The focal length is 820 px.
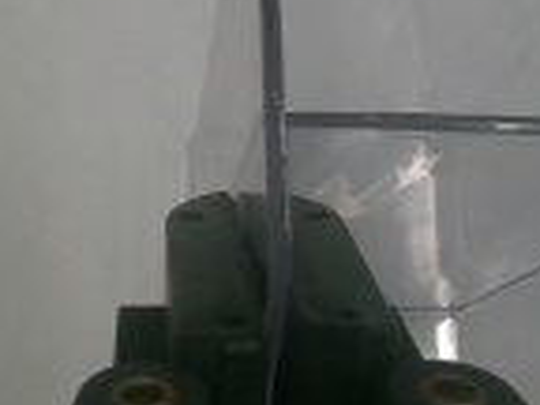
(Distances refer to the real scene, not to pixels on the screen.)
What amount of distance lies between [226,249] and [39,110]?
10.5 cm

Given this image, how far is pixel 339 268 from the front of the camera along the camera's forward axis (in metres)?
0.085

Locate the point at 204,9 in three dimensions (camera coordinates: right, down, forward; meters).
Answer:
(-0.017, -0.047, 0.201)

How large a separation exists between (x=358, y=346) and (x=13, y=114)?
0.129 m

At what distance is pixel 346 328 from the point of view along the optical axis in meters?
0.075

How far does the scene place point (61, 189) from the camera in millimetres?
178

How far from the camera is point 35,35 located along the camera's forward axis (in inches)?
7.40

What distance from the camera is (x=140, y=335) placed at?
0.081m

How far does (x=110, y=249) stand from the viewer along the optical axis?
0.176 metres

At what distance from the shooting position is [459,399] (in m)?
0.073

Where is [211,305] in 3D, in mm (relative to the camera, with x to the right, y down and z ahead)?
(-6, 10, 79)

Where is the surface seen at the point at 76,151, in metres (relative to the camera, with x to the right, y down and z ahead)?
(-0.044, -0.011, 0.181)

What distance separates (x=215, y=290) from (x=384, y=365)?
0.058ft

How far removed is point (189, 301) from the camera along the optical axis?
0.079 meters

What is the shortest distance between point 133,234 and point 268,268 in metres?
0.100

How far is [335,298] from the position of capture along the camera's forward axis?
0.078 metres
